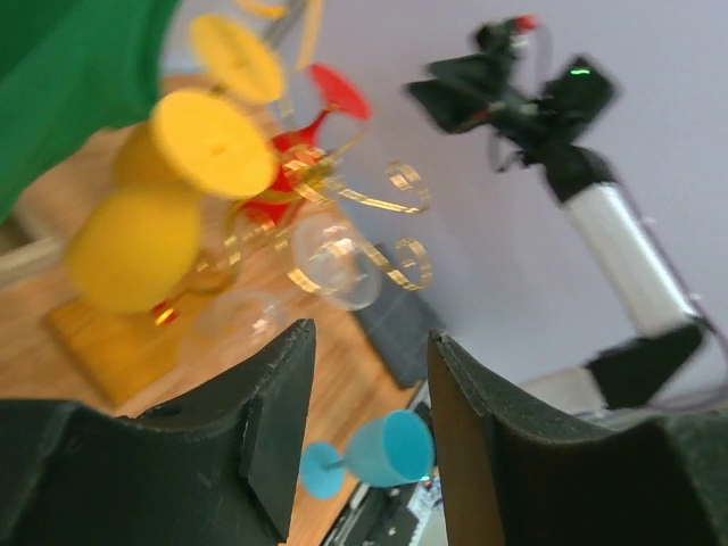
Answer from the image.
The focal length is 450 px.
### Fingertips to the green shirt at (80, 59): how far?
A) 16 cm
B) 26 cm
B

